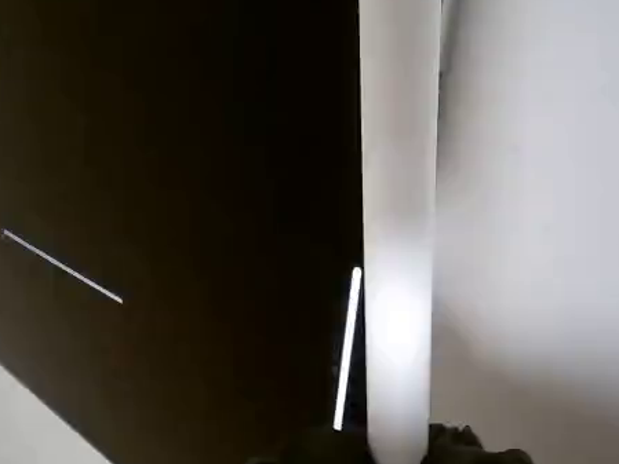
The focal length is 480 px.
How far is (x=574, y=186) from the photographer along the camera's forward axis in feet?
0.375

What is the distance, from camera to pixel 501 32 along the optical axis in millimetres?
113

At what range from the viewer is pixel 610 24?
0.100 meters

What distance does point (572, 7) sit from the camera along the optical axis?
104 mm

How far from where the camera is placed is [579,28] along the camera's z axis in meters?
0.104

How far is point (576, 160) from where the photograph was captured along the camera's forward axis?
112mm

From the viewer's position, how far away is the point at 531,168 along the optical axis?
11.9 cm

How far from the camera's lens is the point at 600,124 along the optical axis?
0.353ft

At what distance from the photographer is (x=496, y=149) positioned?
12.2 cm
